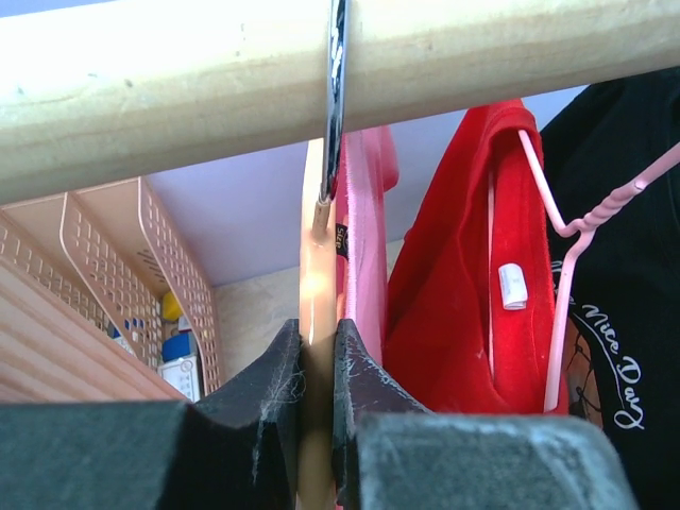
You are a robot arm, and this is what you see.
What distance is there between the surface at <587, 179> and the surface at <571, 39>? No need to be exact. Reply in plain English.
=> A straight line from the surface at <587, 179> to the surface at <571, 39> would be 0.37 m long.
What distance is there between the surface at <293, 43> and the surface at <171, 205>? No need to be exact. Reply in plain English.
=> A straight line from the surface at <293, 43> to the surface at <171, 205> would be 0.52 m long.
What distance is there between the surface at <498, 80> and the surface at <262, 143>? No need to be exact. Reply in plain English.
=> A straight line from the surface at <498, 80> to the surface at <262, 143> would be 0.05 m long.
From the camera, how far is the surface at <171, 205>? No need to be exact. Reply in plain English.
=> The image puts the surface at <171, 205> at a depth of 0.54 m.
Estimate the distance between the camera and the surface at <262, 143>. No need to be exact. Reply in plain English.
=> The surface at <262, 143> is at a depth of 0.07 m.
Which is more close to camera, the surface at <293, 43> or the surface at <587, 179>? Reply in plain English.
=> Measured from the camera, the closer of the surface at <293, 43> and the surface at <587, 179> is the surface at <293, 43>.
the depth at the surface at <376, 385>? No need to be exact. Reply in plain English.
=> The z-distance from the camera to the surface at <376, 385> is 0.09 m.
